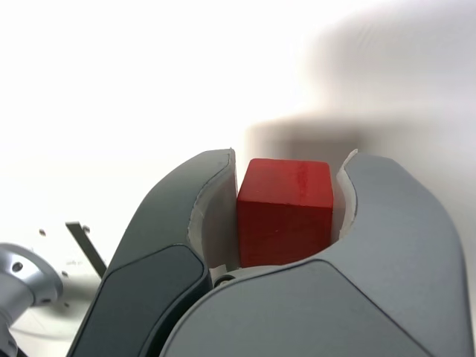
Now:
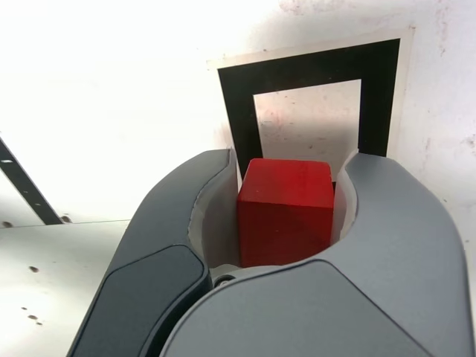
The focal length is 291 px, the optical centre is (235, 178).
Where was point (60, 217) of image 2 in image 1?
hidden
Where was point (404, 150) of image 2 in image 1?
hidden
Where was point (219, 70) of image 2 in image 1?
hidden
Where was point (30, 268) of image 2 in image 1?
hidden
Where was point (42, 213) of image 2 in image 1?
hidden
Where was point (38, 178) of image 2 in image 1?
hidden
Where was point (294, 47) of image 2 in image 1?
hidden
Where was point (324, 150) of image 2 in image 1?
hidden
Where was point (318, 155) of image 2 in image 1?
hidden
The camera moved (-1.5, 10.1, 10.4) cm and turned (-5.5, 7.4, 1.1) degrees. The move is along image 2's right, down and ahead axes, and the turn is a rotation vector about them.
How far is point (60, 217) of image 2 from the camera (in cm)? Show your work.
Same point in image 1: hidden, so can't triangulate
Estimated depth ≈ 25.5 cm
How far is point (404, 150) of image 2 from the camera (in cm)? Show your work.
Same point in image 1: hidden, so can't triangulate
Estimated depth ≈ 18.3 cm
